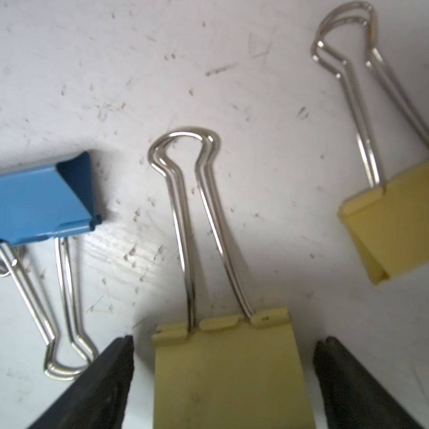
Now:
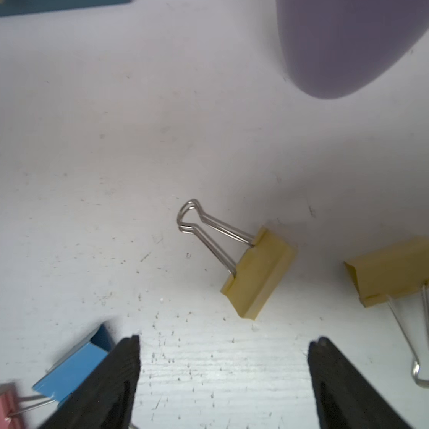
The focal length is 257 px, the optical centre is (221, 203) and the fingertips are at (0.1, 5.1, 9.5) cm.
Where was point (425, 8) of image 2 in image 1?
out of view
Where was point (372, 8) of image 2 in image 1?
out of view
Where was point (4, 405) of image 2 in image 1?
out of view
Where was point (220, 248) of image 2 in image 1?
[370, 129]
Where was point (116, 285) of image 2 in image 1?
[138, 96]
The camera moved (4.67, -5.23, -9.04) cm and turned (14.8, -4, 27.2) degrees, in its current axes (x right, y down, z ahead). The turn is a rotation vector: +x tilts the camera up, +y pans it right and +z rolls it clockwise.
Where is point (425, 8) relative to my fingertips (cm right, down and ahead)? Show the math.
In image 1: out of view, so can't triangulate
Depth by eye ≈ 9.6 cm
Right of the camera ≈ 7.6 cm
Down from the camera ≈ -6.8 cm
Offset = (right, down, depth) − fingertips = (7.6, -6.8, 9.6) − (0.1, 5.1, 9.5) = (7.5, -11.9, 0.1) cm
If I closed now, would that point be between the fingertips? no
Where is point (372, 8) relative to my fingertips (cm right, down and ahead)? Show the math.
In image 1: out of view, so can't triangulate
Depth by eye ≈ 9.7 cm
Right of the camera ≈ 5.7 cm
Down from the camera ≈ -6.9 cm
Offset = (right, down, depth) − fingertips = (5.7, -6.9, 9.7) − (0.1, 5.1, 9.5) = (5.6, -12.0, 0.2) cm
If I closed now, would that point be between the fingertips? no
